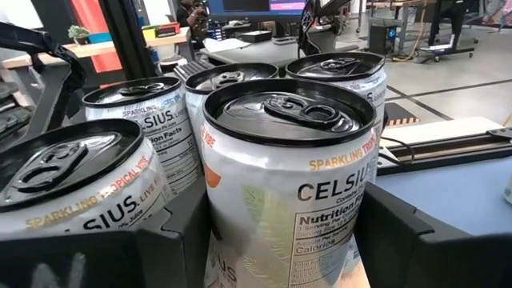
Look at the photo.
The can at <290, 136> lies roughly 4.2 cm from the fingertips.
